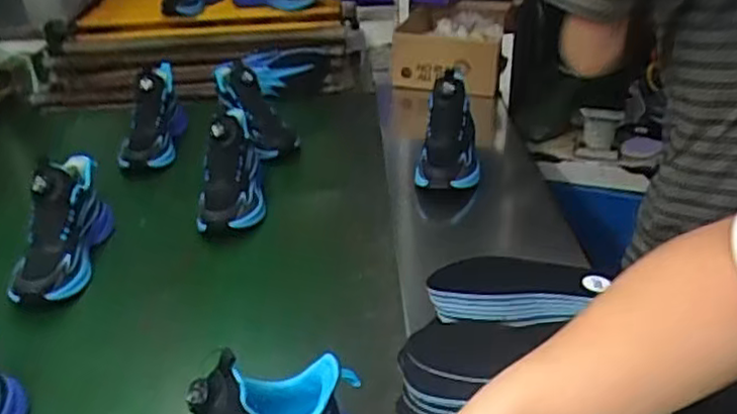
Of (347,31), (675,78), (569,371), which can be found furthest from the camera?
(347,31)

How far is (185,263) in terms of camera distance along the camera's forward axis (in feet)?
3.188

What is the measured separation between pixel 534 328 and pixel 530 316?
1.3 cm

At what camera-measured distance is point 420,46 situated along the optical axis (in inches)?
57.35

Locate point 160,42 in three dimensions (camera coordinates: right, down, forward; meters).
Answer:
(-0.538, -0.425, 1.768)

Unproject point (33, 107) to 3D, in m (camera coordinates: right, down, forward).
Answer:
(-0.780, -0.232, 1.591)

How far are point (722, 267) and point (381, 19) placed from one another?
1.556 metres

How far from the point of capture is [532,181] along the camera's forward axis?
144.0cm

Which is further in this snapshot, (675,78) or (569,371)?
(675,78)

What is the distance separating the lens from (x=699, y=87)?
79.7 centimetres

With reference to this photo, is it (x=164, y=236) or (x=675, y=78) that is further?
(x=164, y=236)

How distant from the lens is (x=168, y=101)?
1.270m

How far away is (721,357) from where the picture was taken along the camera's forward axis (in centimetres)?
33.6

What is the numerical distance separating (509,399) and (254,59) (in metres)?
1.336

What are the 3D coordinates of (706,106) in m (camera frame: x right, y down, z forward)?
(0.388, -0.116, 0.798)

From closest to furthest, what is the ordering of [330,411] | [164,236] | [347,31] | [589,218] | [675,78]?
1. [330,411]
2. [675,78]
3. [164,236]
4. [589,218]
5. [347,31]

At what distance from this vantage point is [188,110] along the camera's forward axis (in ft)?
4.363

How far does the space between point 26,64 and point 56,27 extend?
147 mm

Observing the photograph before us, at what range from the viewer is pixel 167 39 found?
1757mm

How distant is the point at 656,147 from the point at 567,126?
0.190 m

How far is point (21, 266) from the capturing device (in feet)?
2.790

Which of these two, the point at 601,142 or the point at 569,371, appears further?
the point at 601,142

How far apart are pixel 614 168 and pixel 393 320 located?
0.806 m
